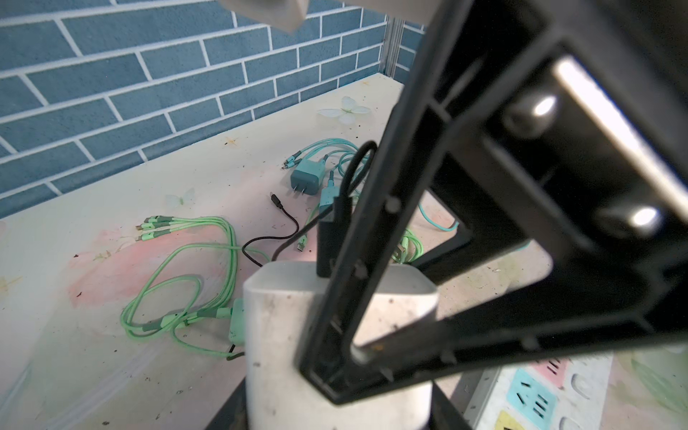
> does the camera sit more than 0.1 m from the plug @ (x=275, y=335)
No.
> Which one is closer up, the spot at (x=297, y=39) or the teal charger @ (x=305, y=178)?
teal charger @ (x=305, y=178)
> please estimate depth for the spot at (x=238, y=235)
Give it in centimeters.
32.6
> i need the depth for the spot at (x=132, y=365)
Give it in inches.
9.2
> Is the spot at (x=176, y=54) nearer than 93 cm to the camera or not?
Yes.
